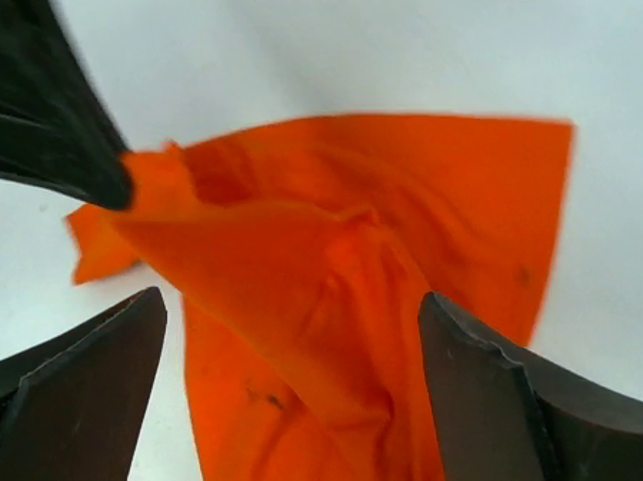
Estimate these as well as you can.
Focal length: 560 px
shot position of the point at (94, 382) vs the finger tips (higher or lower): lower
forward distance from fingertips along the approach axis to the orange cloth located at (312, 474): 1.1 inches
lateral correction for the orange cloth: right by 0.2 inches
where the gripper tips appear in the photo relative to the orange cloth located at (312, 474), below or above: above
